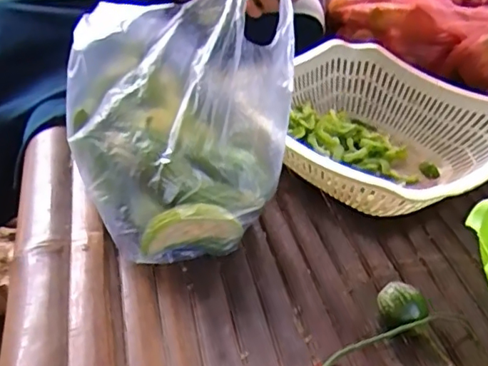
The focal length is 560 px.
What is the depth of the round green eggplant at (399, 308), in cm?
49.0
